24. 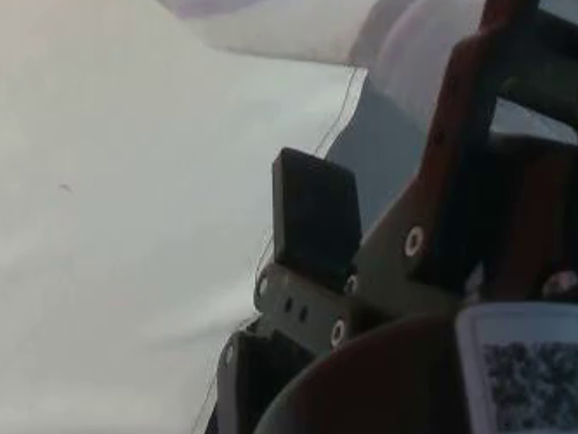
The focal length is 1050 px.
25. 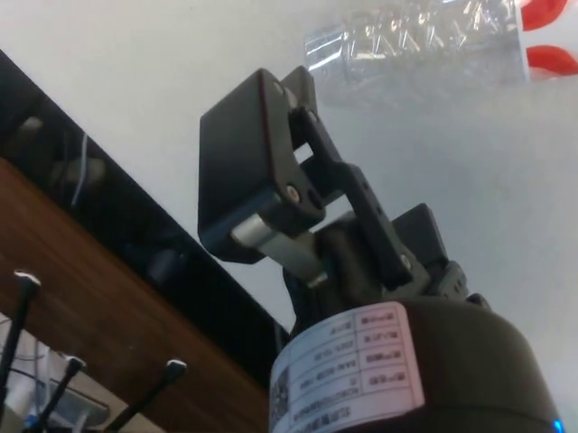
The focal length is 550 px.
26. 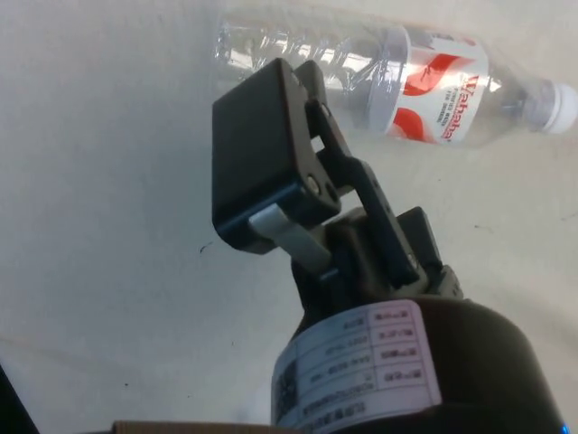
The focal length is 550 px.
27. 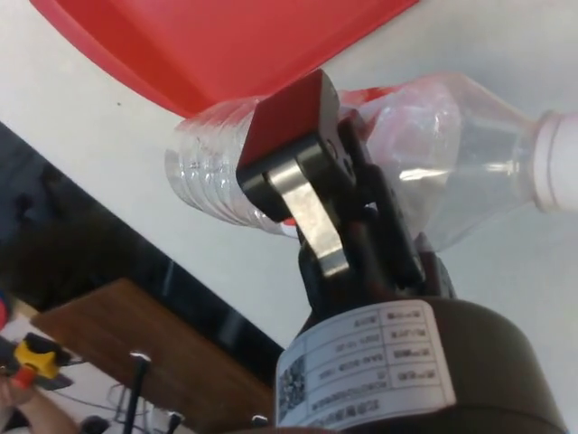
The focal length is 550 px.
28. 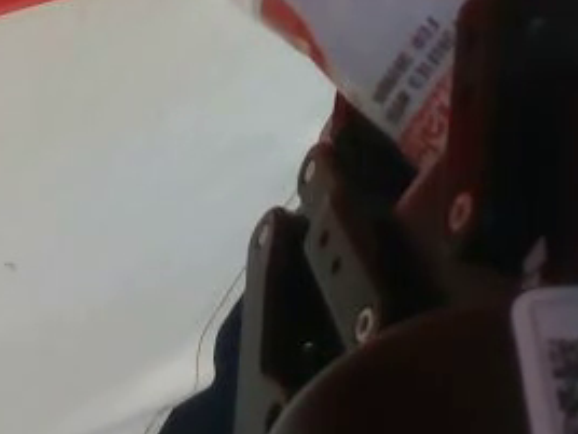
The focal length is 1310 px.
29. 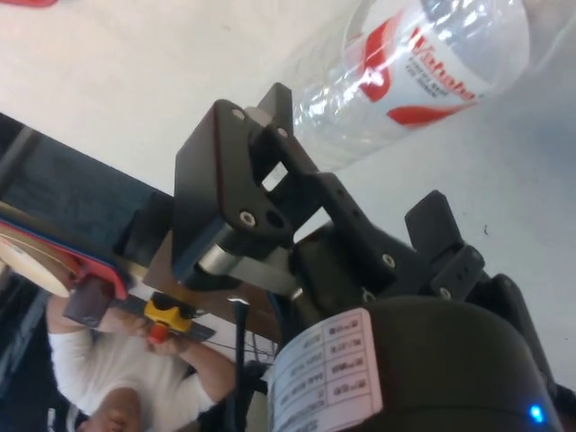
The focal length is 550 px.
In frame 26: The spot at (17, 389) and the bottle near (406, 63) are 516 mm apart.
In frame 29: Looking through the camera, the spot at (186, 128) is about 450 mm away.
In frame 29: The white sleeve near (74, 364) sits 1699 mm from the camera.
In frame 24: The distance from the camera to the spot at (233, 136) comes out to 699 mm.
